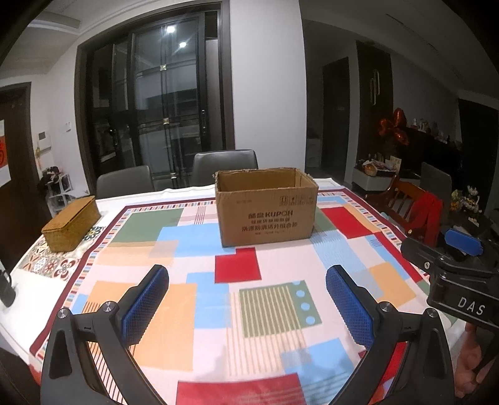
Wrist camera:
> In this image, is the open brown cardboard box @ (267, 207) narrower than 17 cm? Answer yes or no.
no
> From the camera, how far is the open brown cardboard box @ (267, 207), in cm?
42.0 cm from the camera.
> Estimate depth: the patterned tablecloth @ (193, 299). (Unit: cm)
Somewhere near 32.8 cm.
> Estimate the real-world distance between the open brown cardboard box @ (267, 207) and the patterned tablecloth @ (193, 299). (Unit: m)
They're about 0.246 m apart.
